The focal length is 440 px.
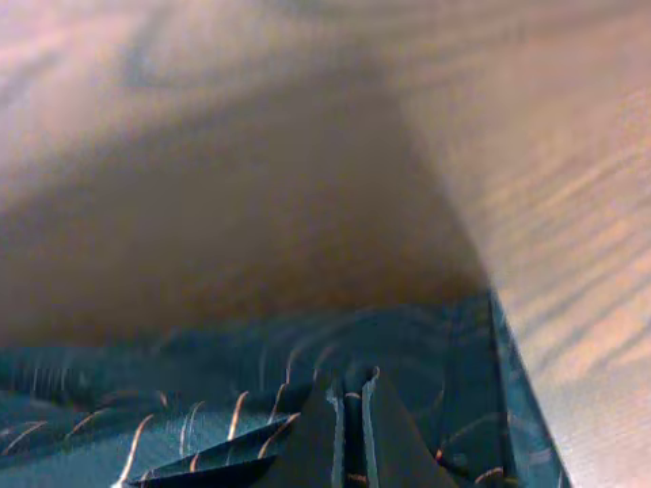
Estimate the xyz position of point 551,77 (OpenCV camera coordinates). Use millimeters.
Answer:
(126, -92, 236)

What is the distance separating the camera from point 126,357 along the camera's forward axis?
27.3 cm

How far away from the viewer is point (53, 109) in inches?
10.37

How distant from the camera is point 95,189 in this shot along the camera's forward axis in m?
0.268

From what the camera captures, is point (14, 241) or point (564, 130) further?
point (14, 241)

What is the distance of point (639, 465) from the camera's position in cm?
26.0

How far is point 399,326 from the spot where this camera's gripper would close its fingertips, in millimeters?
171

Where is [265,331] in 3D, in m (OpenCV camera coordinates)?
(-0.036, 0.053, 0.268)

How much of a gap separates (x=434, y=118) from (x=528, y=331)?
5.39 inches

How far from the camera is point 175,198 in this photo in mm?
264

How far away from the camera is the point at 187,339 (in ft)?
0.899

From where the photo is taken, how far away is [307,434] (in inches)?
2.69

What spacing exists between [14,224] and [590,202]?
13.43 inches

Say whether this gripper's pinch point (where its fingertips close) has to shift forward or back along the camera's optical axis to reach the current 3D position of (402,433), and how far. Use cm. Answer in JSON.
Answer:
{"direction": "back", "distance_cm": 2.7}

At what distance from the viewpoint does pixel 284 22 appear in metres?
0.245

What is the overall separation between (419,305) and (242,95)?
0.159 meters

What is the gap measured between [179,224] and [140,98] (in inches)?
2.97

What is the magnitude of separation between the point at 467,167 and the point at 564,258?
7.8 cm

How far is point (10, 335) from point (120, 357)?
2.92 inches

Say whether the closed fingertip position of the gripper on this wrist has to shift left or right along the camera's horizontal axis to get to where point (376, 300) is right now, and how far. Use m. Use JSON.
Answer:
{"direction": "right", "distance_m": 0.025}

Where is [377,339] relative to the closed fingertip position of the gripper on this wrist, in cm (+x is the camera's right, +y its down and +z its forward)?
(2.6, 2.3, 16.7)

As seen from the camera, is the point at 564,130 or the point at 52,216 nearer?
the point at 564,130

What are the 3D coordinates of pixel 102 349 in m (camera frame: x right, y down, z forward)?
(-0.137, 0.065, 0.279)

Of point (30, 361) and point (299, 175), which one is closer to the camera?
point (299, 175)

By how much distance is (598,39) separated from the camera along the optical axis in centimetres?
23.1
